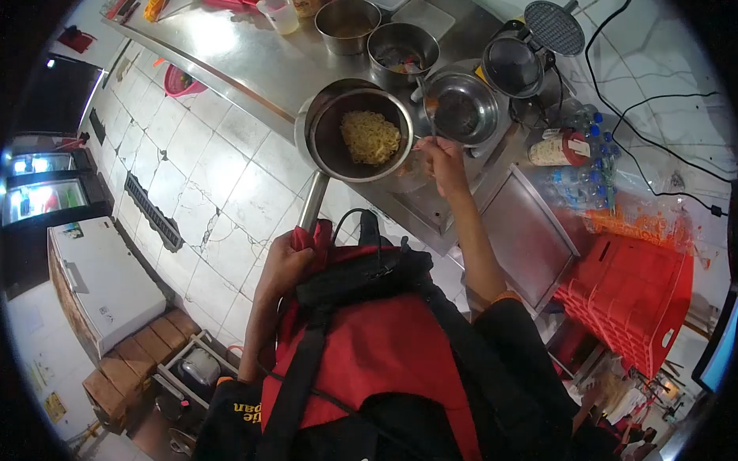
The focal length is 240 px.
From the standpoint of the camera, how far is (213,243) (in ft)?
4.821

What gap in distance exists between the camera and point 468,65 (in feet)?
1.599

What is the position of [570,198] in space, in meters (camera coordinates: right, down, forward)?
(0.623, -0.105, 0.560)

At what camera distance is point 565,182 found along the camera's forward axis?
0.530m

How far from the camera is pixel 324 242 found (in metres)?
0.438

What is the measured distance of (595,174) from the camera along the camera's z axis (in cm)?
41.1

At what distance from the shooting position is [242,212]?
1.427 meters

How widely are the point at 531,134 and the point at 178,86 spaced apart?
1.921 meters

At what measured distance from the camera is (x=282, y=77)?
554mm

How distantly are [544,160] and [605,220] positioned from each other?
0.293m

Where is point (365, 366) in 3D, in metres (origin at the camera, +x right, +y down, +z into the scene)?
(-0.004, 0.124, 0.199)

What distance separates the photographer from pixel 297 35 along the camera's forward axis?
1.725 feet

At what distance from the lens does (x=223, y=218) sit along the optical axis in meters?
1.433

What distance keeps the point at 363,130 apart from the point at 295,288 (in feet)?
1.024

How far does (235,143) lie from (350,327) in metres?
1.541

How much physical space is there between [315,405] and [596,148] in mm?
798

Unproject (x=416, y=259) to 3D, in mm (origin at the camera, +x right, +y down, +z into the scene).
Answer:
(83, 49, 414)

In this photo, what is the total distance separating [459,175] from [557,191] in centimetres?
49.3
